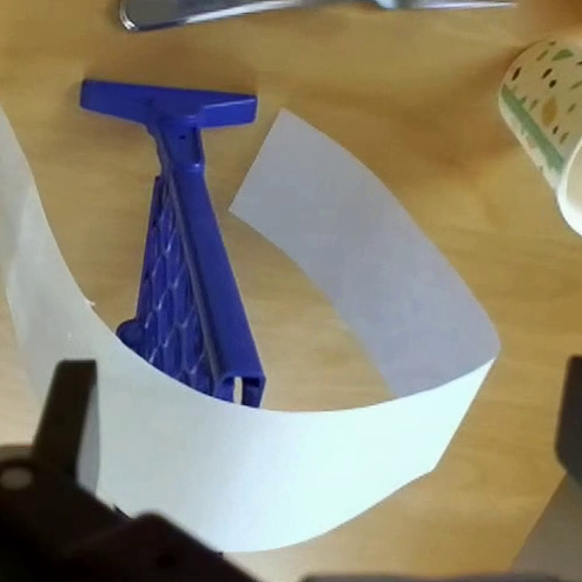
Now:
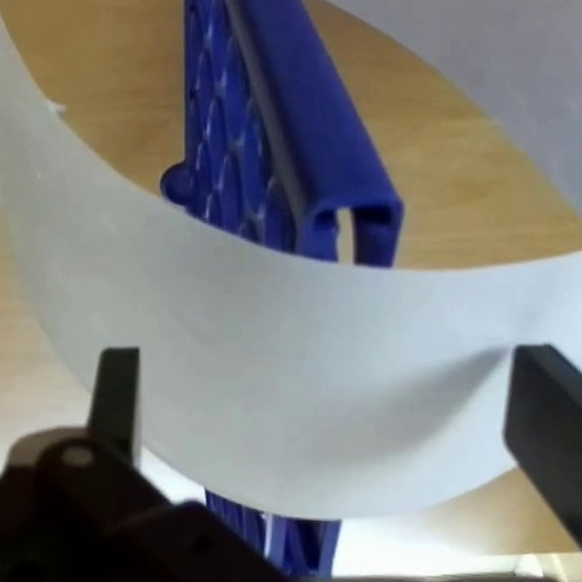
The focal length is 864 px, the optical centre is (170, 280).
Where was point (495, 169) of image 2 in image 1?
[354, 343]
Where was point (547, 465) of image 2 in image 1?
on the gripper
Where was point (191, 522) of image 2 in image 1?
on the gripper
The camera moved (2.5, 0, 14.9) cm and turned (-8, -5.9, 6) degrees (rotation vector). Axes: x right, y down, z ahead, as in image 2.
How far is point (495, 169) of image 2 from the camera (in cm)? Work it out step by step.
Match in image 1: (354, 343)
Lens distortion: small
Without the rotation = (354, 343) rotated by (8, 5.9, -6) degrees = (449, 197)
Disparity in x = 449 - 495 = -46 px
Pixels from centre = 449 - 170 = 279 px
Depth = (focal length · move right - pixels from centre · move ahead) / disparity = (864 · 2.5 - 279 · 14.9) / (-46) = (2160 - 4157.1) / (-46) = -1997.1 / (-46) = 43.4 cm
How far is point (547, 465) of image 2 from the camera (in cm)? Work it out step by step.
Match in image 1: it moves with the camera, so can't triangulate
Estimated depth ≈ 14.7 cm
